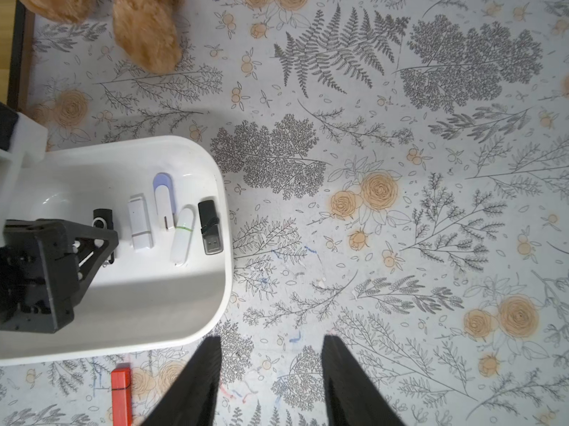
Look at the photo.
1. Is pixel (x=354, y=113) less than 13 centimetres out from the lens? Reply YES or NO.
NO
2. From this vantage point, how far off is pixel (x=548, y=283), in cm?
26.3 centimetres
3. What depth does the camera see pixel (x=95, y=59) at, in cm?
27.4 centimetres
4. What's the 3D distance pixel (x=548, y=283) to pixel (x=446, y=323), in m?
0.111 metres
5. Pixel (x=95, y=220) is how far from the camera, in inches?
9.7 inches
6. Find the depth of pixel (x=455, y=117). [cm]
27.5 centimetres
